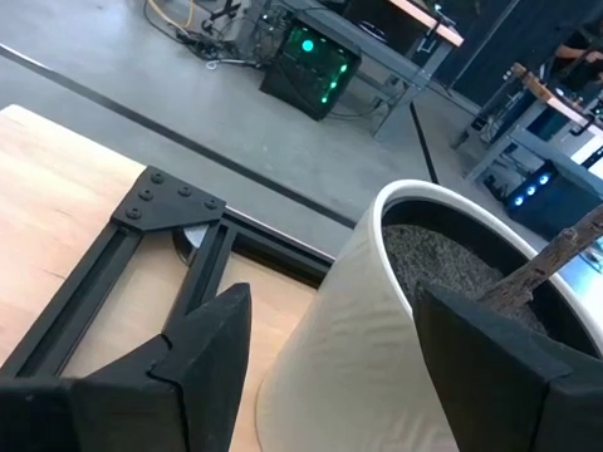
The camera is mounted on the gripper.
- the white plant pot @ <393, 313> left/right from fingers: Right 2 cm
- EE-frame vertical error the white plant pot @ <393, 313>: Down 1 cm
